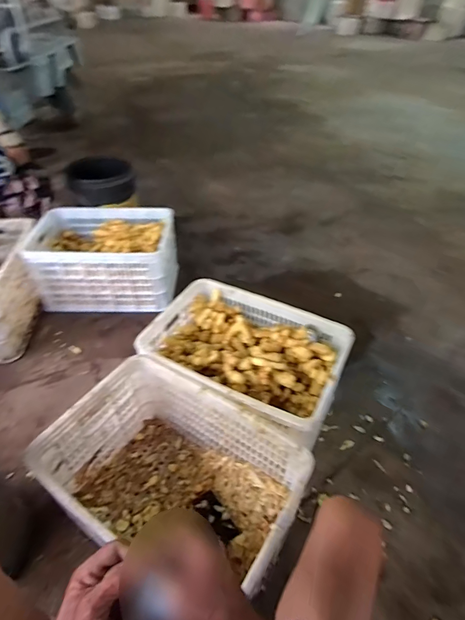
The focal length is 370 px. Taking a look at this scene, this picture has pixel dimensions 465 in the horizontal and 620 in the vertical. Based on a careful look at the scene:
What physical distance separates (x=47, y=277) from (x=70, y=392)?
444 mm

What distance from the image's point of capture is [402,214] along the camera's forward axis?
2.15 m

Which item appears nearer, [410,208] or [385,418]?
[385,418]

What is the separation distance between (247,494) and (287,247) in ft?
4.19

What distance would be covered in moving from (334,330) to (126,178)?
3.957 ft

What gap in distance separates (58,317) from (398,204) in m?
2.00

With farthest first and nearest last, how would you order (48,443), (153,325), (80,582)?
1. (153,325)
2. (48,443)
3. (80,582)

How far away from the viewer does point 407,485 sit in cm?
101.0

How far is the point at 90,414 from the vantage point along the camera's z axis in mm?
908

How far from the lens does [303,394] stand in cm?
104.5

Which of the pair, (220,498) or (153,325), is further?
(153,325)

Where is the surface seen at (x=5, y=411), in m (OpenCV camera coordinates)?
(-0.724, 0.324, 1.181)

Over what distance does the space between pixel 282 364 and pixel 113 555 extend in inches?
25.76

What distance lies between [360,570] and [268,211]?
193.4 cm

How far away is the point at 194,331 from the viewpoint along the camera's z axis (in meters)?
1.21

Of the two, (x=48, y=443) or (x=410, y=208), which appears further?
(x=410, y=208)

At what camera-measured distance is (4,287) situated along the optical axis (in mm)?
1242

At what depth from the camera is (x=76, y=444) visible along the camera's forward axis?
90.7 centimetres

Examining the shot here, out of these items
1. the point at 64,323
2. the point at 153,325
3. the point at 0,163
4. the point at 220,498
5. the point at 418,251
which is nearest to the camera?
the point at 220,498

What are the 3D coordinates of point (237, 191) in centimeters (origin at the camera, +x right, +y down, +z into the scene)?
(3.5, -75.7, 236.4)

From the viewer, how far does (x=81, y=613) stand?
37.0 cm

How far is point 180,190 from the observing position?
2.33 meters

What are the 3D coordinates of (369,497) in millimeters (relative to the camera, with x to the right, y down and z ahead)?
(371, 507, 1002)
